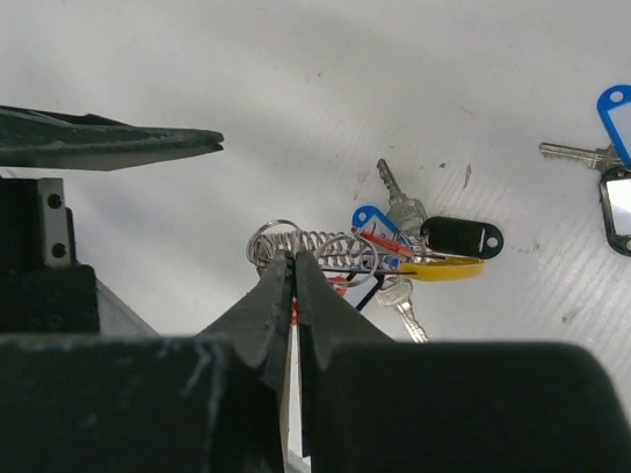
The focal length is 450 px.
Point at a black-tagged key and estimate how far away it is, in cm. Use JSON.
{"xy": [449, 235], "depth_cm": 27.7}
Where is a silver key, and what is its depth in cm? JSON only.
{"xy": [603, 158], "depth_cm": 24.6}
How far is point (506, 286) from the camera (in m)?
0.267
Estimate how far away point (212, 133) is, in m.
0.142
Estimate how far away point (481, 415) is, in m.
0.031
